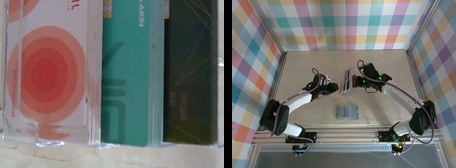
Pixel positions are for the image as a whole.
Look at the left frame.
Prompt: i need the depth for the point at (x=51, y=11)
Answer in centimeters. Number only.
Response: 15.3

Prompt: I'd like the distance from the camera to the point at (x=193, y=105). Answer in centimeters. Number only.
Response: 15.1

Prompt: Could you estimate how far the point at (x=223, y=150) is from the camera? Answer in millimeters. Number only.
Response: 395

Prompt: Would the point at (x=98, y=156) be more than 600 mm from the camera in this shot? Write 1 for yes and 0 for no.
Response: 0

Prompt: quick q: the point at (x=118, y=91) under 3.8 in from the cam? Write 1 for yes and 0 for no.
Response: 0

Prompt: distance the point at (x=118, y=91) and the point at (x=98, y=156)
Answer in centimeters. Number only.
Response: 9.2

